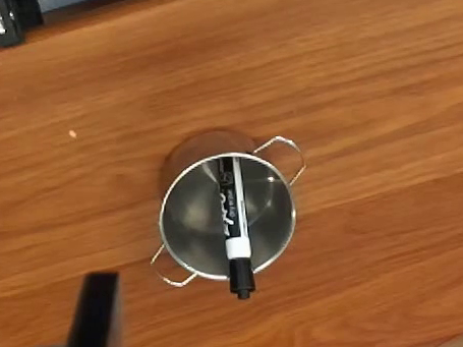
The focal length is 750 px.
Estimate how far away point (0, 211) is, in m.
0.588
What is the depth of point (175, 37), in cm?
54.1
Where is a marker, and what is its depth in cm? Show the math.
Location: (231, 171)
Edge pixels: (227, 157), (243, 298)
Size in pixels = sqrt((243 - 227)^2 + (298 - 157)^2) = 142 px
Real size ≈ 10.4 cm
Distance from the camera = focal length * real size / size in pixels = 750 * 10.4 / 142 = 54.9 cm
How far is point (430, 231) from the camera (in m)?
0.618
